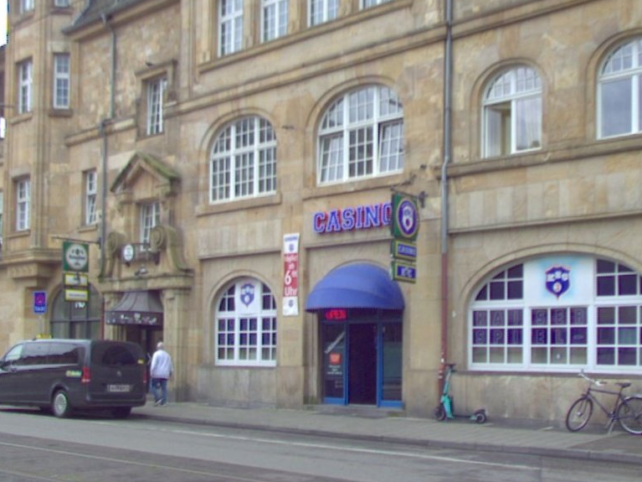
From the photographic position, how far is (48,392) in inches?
766

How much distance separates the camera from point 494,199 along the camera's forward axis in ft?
58.8

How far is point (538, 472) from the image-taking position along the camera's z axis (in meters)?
11.3

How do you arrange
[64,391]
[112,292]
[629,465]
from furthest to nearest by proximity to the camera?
1. [112,292]
2. [64,391]
3. [629,465]

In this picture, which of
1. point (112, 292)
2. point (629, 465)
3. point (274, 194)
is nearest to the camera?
point (629, 465)

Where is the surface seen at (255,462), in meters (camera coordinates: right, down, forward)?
(-0.93, 3.02, 11.54)

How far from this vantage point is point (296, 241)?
21435 millimetres

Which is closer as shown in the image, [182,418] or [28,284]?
[182,418]

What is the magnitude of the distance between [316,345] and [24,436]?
809 cm

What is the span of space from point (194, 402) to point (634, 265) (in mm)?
12660

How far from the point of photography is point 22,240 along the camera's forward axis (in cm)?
2888

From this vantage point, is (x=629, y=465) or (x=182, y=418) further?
(x=182, y=418)

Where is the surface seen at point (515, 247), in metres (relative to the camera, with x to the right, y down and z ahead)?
(4.05, 0.16, 17.65)

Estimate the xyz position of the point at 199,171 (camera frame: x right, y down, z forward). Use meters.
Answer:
(-3.52, -1.91, 24.30)

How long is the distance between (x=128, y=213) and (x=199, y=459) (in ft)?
50.6

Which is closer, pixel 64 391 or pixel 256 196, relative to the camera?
pixel 64 391

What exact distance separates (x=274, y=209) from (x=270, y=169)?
1.17 meters

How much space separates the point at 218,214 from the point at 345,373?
605 centimetres

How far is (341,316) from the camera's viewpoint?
2099cm

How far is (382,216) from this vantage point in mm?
19659

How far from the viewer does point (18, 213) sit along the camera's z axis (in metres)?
29.7

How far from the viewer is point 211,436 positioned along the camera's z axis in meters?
16.0

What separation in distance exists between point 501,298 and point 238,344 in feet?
26.3
